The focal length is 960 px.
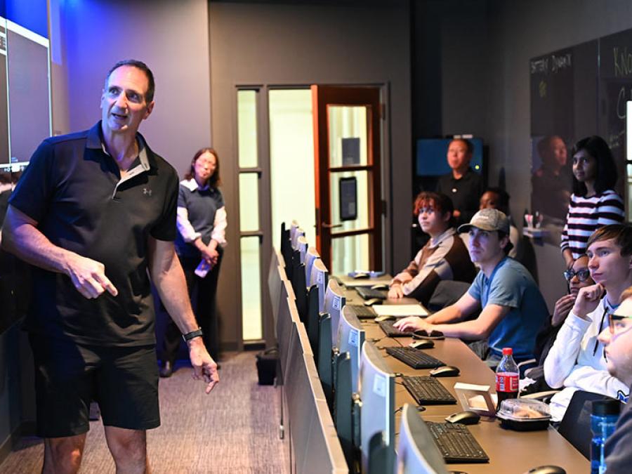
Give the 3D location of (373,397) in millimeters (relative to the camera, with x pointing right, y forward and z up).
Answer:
(125, 2102, -350)

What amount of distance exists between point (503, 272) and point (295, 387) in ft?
5.71

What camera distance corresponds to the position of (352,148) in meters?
8.09

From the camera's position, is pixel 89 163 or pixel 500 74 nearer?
pixel 89 163

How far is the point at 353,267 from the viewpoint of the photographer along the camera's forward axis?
27.2 feet

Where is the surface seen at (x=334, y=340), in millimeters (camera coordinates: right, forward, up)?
(60, 3099, -335)

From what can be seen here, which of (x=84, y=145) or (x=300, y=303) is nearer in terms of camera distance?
(x=84, y=145)

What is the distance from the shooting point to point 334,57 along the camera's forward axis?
26.4 ft

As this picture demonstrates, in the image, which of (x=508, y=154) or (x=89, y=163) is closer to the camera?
(x=89, y=163)

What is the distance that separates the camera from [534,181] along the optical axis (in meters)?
7.71

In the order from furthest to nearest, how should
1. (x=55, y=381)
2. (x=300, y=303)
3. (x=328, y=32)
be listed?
(x=328, y=32) > (x=300, y=303) > (x=55, y=381)

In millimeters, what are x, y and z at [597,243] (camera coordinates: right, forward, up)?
(1076, 3693, -24)

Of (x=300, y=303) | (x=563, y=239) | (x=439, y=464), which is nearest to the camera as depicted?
(x=439, y=464)

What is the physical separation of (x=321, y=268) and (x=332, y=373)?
885 mm

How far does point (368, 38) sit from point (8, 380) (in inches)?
175

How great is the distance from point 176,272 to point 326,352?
0.72 m

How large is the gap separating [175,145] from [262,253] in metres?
1.19

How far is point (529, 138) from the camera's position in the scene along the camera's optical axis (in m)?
7.84

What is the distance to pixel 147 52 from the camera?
7.53m

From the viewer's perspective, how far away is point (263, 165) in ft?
26.0

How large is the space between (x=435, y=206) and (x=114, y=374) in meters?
3.32

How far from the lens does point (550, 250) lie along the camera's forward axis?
7.43 meters

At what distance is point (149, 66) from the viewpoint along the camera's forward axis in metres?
7.48
